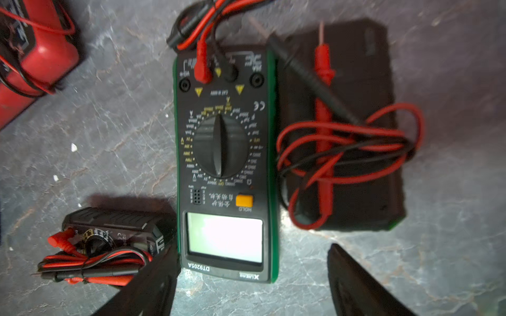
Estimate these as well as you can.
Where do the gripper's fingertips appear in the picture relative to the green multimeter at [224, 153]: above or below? Below.
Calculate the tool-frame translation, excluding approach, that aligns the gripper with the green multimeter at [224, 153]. 0.8 inches to the left, 1.2 inches up.
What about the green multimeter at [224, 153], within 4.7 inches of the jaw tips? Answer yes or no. Yes.
